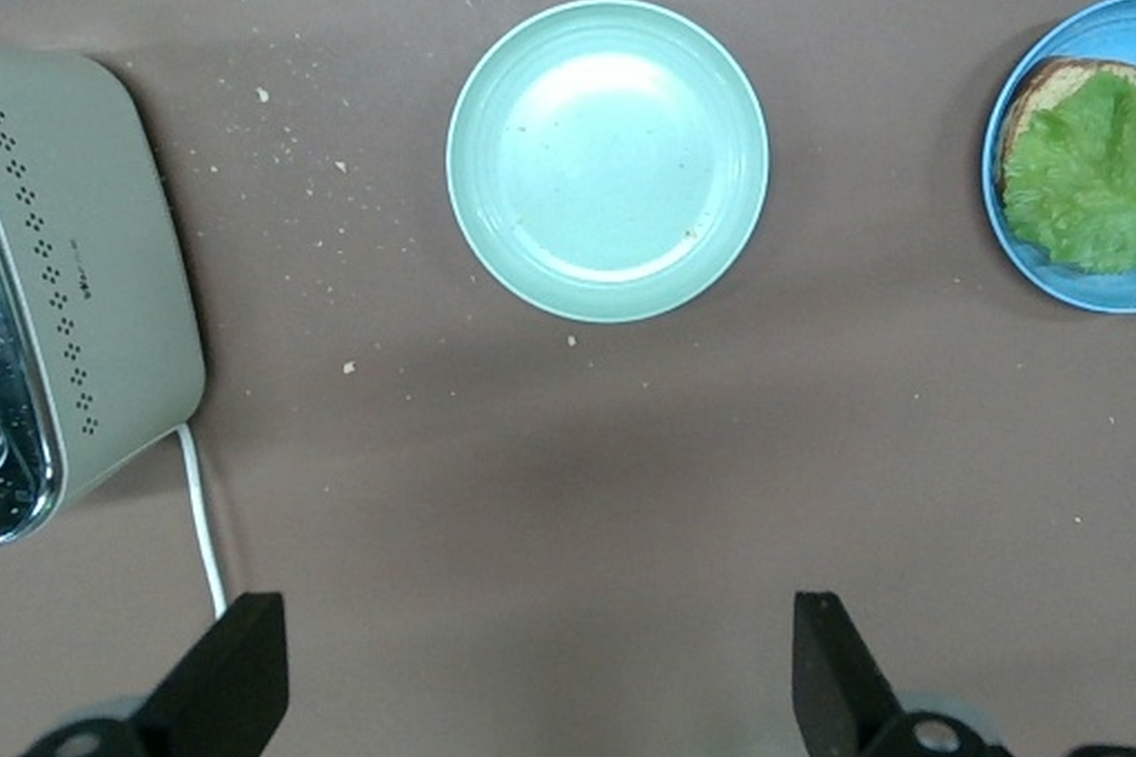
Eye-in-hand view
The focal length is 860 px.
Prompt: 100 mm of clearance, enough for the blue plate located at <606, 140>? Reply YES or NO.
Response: NO

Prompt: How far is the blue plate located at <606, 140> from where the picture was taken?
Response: About 543 mm from the camera.

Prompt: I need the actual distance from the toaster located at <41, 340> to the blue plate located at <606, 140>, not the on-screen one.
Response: Around 325 mm, point to point.

